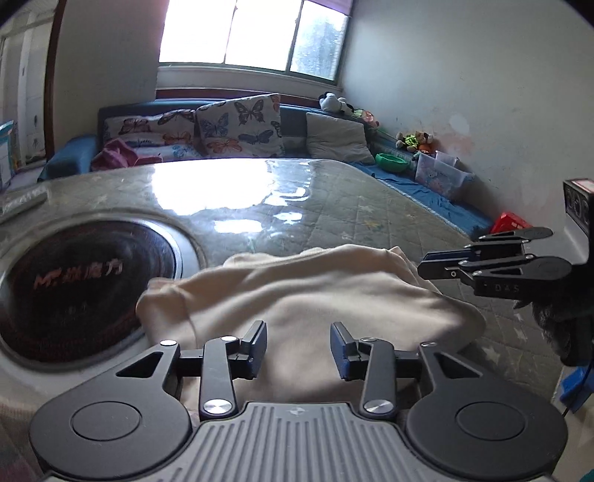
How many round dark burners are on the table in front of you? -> One
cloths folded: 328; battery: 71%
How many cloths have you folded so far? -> 328 cloths
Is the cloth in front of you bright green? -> No, the cloth is beige.
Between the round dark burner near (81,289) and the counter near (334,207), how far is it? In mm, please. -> 368 millimetres
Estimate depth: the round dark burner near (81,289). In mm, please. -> 195 millimetres
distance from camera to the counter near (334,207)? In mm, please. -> 434 millimetres
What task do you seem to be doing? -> Handling or folding a beige cloth
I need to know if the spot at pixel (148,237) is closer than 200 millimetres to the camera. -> no
